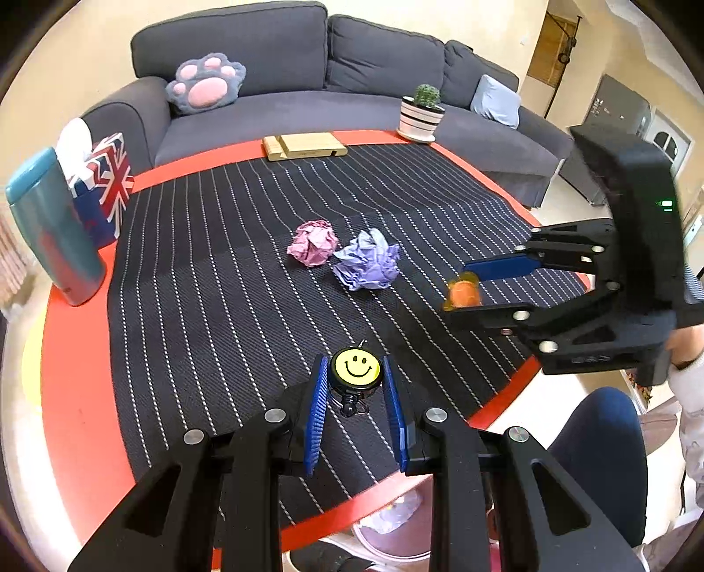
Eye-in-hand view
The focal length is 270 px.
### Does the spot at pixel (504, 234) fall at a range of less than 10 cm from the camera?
no

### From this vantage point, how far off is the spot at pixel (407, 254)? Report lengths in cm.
27.4 cm

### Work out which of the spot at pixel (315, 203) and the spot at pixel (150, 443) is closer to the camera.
the spot at pixel (150, 443)

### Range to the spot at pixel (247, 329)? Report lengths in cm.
19.7 cm

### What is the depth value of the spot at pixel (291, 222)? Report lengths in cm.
27.5 cm

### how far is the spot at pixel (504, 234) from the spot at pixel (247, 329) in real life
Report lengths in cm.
35.1 cm

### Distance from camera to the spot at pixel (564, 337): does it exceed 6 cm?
yes

